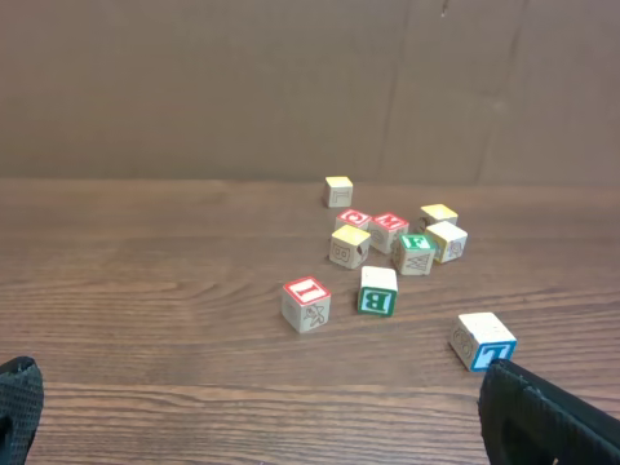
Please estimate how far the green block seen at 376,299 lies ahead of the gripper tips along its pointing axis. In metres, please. 0.22
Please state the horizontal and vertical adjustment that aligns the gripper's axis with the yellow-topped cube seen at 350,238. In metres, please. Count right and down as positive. (0.09, 0.12)
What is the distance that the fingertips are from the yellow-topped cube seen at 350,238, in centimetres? 34
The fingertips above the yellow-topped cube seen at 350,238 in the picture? no
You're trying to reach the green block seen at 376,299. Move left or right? right
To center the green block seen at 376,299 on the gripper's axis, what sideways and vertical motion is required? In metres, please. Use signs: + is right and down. (0.10, 0.13)
